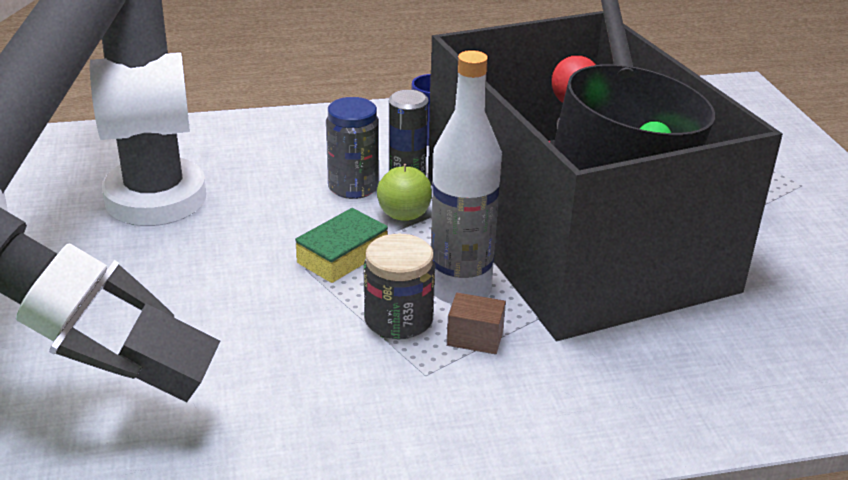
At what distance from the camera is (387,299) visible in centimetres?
112.5

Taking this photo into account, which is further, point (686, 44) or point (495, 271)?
point (686, 44)

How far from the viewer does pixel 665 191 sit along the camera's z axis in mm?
1106

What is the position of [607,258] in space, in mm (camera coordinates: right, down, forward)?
(202, 20, 1127)

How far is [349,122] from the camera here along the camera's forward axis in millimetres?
1341

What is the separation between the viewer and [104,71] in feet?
4.129

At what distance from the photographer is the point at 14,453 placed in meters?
1.007

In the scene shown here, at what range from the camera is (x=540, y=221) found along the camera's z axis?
1.143m

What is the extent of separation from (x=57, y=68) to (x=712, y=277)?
30.53 inches

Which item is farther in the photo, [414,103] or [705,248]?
[414,103]

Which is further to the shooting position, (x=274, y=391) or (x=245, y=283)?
(x=245, y=283)

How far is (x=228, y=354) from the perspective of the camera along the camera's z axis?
113.6cm

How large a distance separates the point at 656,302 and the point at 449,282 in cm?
24.3

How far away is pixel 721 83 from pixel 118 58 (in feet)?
3.298

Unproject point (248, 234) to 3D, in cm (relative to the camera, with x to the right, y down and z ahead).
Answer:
(-22.8, -0.7, 133.3)

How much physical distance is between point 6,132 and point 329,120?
455 millimetres

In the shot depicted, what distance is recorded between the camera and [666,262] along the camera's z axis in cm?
116.8

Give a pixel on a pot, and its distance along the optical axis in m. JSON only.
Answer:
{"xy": [627, 106], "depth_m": 1.260}
